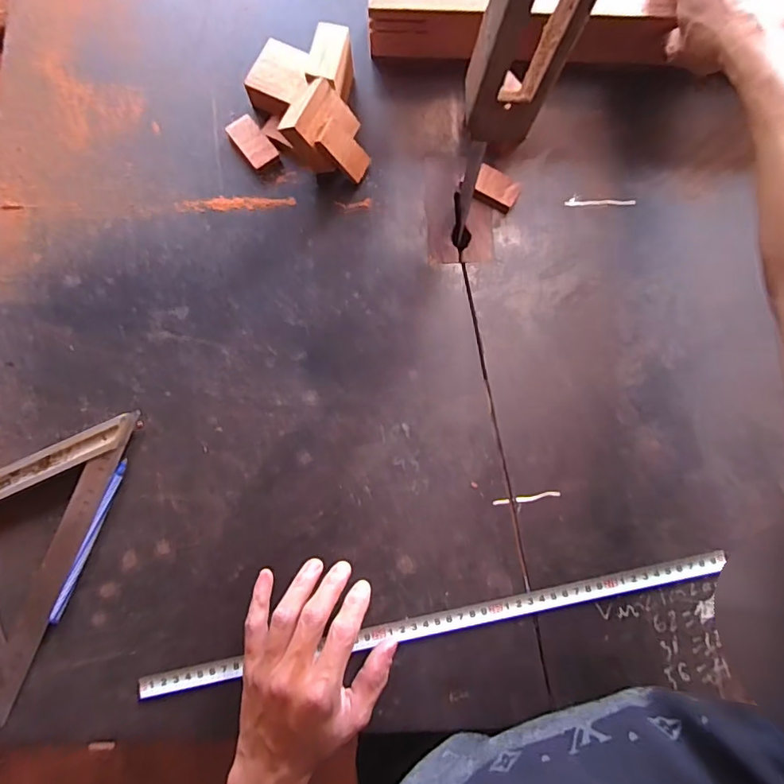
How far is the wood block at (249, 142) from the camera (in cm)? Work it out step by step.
Edge pixels: (235, 120), (270, 164)
True size ≈ 5.6 cm
Size in pixels = √((270 − 235)² + (164 − 120)²) = 56 px
Focal length ≈ 500 px
Depth = focal length × true size / size in pixels = 500 × 5.6 / 56 = 50.0 cm
